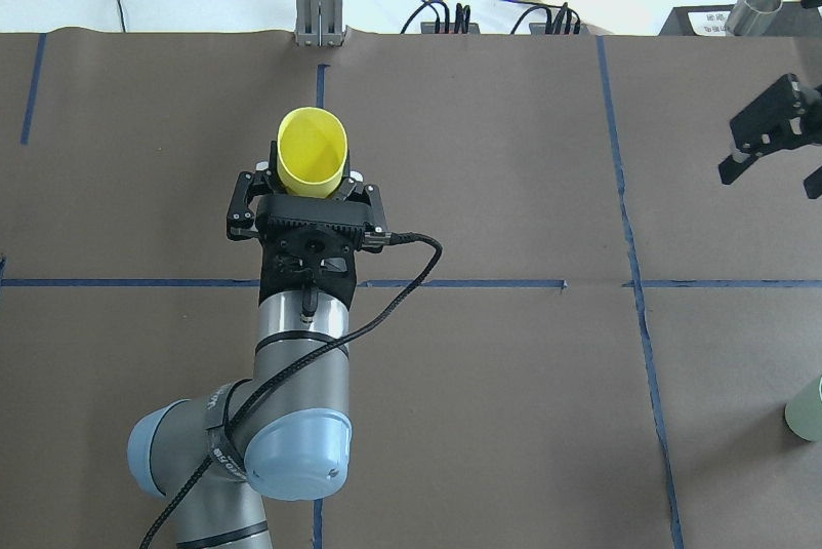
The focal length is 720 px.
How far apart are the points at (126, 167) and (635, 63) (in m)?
0.731
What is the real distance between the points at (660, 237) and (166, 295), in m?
0.635
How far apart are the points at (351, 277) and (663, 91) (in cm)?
70.9
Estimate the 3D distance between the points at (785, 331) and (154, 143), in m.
0.846
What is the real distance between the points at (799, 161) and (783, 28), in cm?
26.1
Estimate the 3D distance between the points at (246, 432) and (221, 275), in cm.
41.3
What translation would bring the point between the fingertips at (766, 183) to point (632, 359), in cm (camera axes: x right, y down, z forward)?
-3.1, 15.6, 21.7
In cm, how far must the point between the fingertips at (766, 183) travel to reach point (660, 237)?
28.1
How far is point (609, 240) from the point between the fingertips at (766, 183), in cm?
28.2
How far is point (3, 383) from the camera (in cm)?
85.0
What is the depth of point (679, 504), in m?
0.801
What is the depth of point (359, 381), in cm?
85.5
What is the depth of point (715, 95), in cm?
100.7
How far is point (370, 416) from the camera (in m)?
0.837
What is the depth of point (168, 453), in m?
0.569
